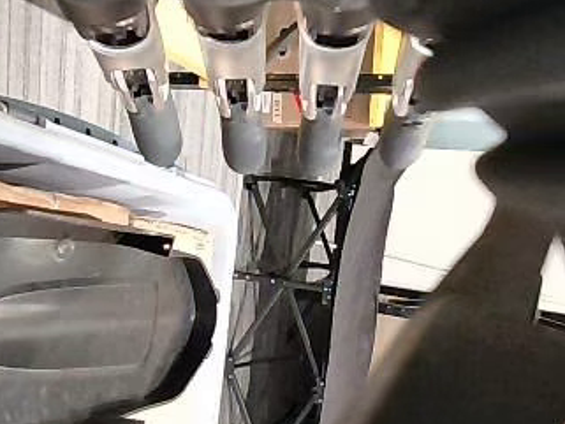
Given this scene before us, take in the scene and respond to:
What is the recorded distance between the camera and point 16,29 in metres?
0.971

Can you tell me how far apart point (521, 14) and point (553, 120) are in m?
0.012

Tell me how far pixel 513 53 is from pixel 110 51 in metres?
0.096

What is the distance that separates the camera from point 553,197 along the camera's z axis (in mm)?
66

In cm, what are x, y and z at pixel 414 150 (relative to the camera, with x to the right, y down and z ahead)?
(3.5, -1.6, 14.4)

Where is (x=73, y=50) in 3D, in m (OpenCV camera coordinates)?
(-0.426, -0.327, 1.111)

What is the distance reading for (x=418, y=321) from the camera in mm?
133

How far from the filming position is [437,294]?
0.144 meters

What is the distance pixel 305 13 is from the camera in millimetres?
122

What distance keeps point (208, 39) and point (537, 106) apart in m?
0.088

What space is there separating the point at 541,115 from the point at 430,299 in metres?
0.088

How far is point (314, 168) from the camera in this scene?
0.171 meters

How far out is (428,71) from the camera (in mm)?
74

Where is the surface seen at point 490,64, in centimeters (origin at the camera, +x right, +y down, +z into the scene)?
(2.4, -1.7, 6.3)

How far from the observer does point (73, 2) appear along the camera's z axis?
0.099 m

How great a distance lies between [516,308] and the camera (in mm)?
138
